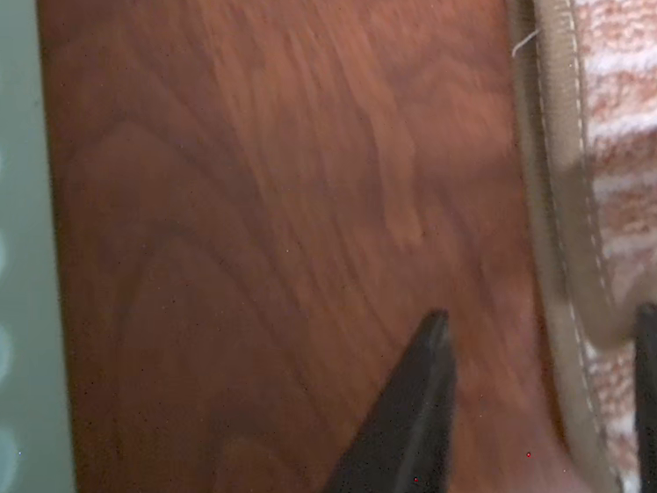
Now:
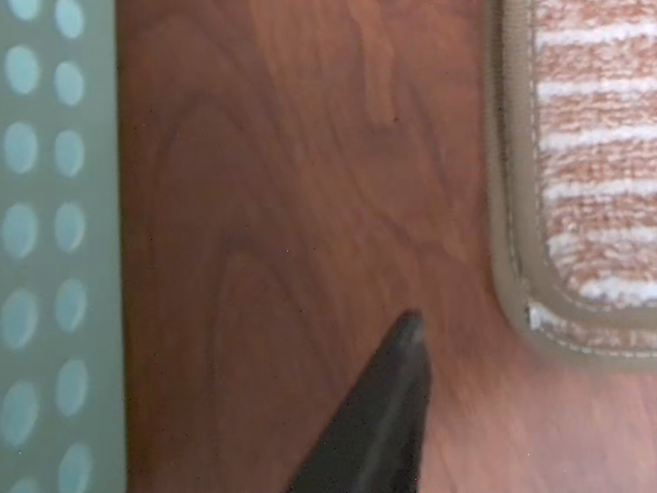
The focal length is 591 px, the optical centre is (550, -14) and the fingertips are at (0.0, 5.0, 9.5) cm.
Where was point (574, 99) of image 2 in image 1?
[637, 193]
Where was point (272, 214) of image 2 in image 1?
[276, 377]
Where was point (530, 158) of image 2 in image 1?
[592, 271]
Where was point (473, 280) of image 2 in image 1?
[539, 433]
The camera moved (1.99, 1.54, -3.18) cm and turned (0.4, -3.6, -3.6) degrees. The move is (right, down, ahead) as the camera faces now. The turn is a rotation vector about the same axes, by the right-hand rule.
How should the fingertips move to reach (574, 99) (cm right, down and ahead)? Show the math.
Same point in image 1: (637, 193)
Lens distortion: small
Without the rotation = (637, 193) rotated by (-0.4, 3.6, 3.6) degrees = (662, 206)
Disparity in y = 206 - 99 = 107 px
Pixels from centre = 206 - (-14) = 220 px
Depth = (focal length · move down - pixels from centre · move ahead) / disparity = (591 · 1.54 - 220 · (-3.18)) / 107 = (910.14 - (-699.6)) / 107 = 1609.74 / 107 = 15.0 cm
Right of the camera ≈ 0.6 cm
Down from the camera ≈ 2.7 cm
From the fingertips = (right, down, depth) - fingertips = (0.6, 2.7, 15.0) - (0.0, 5.0, 9.5) = (0.6, -2.3, 5.5) cm
Between the fingers? no
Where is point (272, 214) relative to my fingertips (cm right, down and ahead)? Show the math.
Same point in image 1: (276, 377)
Lens distortion: small
Without the rotation = (276, 377) rotated by (-0.4, 3.6, 3.6) degrees = (295, 356)
Disparity in y = 356 - 214 = 142 px
Pixels from centre = 356 - (-14) = 370 px
Depth = (focal length · move down - pixels from centre · move ahead) / disparity = (591 · 1.54 - 370 · (-3.18)) / 142 = (910.14 - (-1176.6)) / 142 = 2086.74 / 142 = 14.7 cm
Right of the camera ≈ -6.9 cm
Down from the camera ≈ 5.3 cm
From the fingertips = (right, down, depth) - fingertips = (-6.9, 5.3, 14.7) - (0.0, 5.0, 9.5) = (-6.9, 0.3, 5.2) cm
Between the fingers? no
